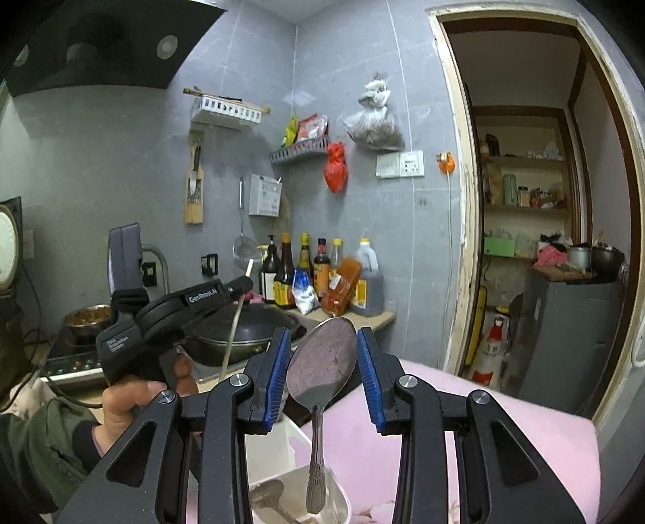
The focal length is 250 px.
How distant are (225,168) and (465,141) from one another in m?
0.86

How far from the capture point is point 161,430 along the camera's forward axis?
48 millimetres

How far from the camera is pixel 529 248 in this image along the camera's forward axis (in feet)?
4.46

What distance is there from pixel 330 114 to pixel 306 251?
0.59m

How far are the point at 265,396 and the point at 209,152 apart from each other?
95.3 cm

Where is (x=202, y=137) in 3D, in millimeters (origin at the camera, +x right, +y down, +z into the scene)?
(-439, -491, 758)

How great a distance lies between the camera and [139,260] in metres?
0.15

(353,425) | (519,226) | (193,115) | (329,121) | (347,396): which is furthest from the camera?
(519,226)

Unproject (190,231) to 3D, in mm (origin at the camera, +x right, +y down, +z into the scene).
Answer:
(-458, -131, 787)

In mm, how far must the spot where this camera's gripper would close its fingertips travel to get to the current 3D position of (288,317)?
587

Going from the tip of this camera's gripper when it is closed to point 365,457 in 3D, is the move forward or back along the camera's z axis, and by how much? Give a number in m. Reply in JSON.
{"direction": "forward", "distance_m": 0.122}

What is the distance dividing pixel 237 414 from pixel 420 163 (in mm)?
822

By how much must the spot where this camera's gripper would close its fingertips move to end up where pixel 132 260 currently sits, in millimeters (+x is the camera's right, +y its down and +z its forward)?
(-145, -43, 20)

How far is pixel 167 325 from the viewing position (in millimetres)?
139

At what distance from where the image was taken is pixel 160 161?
25.96 inches

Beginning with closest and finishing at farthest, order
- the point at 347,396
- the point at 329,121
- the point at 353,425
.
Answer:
1. the point at 353,425
2. the point at 347,396
3. the point at 329,121

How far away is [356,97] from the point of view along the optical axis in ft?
2.66

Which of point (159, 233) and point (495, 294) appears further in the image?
point (495, 294)

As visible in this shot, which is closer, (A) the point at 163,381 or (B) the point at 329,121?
(A) the point at 163,381

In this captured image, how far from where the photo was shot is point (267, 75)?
2.977 ft

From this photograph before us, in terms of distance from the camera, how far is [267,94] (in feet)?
3.06

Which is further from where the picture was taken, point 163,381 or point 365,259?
point 365,259

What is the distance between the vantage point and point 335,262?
3.106 ft

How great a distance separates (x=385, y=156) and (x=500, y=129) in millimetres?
1600

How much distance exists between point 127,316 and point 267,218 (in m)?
0.94

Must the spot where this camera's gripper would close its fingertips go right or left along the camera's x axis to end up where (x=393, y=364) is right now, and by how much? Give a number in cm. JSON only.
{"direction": "right", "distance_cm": 2.7}

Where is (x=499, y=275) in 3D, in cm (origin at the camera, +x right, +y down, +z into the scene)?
(140.6, 4.8, 157.0)
